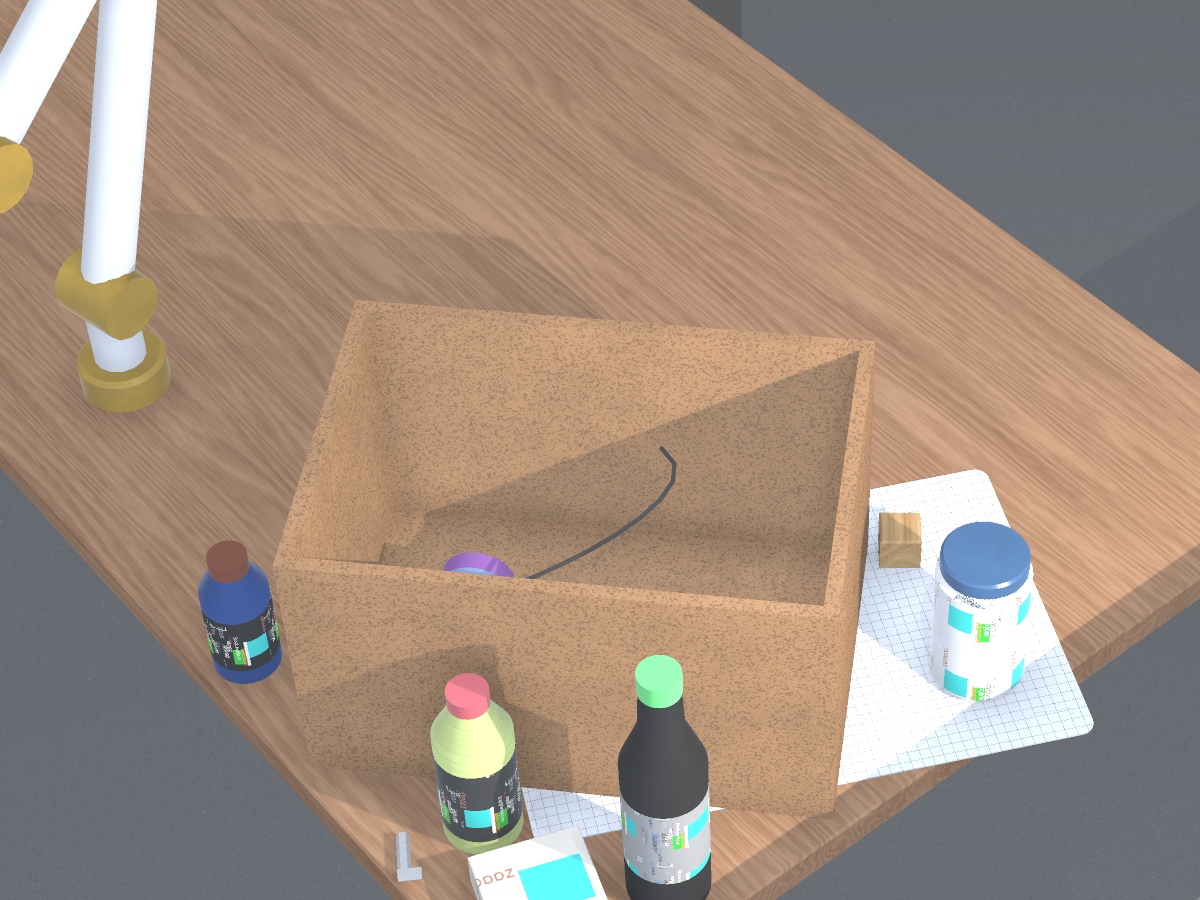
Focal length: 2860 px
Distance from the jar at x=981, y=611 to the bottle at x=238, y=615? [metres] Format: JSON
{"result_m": 0.53}

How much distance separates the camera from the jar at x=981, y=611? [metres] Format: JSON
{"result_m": 2.01}

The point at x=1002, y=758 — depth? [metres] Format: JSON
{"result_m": 2.82}

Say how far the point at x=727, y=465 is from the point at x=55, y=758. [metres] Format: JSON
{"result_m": 1.01}

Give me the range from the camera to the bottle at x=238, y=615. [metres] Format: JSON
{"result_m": 2.08}

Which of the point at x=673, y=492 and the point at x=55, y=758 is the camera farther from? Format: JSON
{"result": "point at x=55, y=758"}

